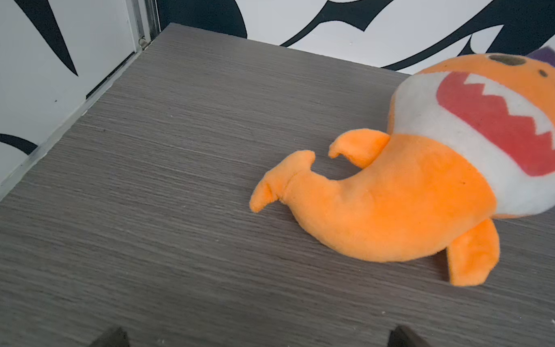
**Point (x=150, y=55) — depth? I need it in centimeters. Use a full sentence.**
In this image, the depth of point (x=150, y=55) is roughly 34.1 cm.

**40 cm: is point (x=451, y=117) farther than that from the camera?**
Nope

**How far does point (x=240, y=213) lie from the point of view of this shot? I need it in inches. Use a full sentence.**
The range from the camera to point (x=240, y=213) is 8.1 in.

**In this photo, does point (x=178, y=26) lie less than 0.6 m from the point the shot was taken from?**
Yep

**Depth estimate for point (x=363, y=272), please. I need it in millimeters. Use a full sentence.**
The z-distance from the camera to point (x=363, y=272) is 191 mm.

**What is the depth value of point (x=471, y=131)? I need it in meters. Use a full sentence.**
In this image, the depth of point (x=471, y=131) is roughly 0.176 m.

